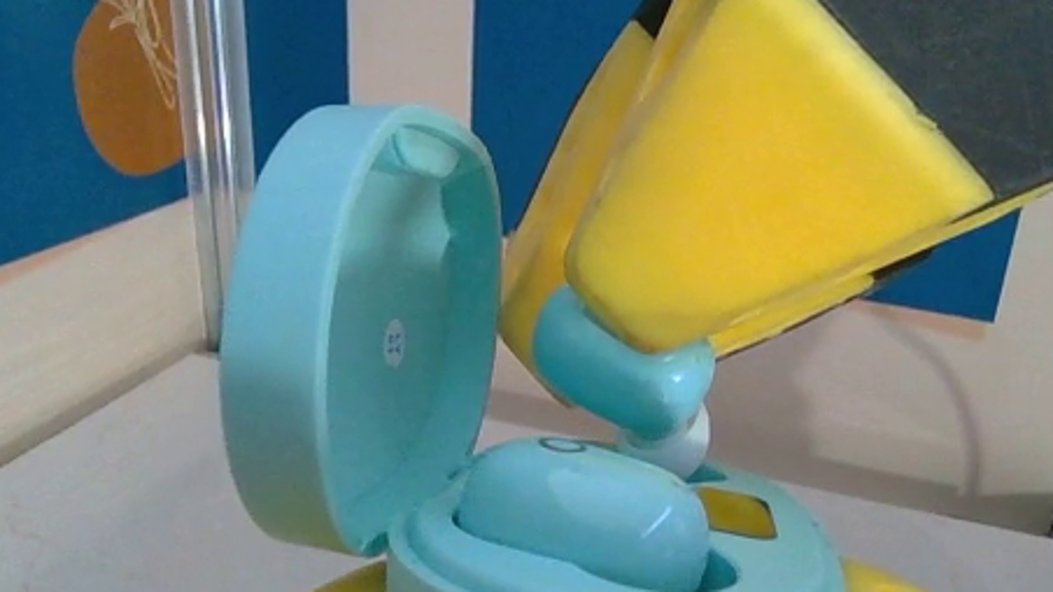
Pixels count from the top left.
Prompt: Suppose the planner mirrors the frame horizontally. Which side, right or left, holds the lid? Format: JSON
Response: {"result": "right"}

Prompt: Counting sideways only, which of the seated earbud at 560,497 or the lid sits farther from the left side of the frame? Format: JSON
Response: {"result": "the seated earbud"}

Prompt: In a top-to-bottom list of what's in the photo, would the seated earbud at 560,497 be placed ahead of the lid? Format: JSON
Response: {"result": "no"}

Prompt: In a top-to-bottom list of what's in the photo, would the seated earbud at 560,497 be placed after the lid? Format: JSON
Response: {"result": "yes"}

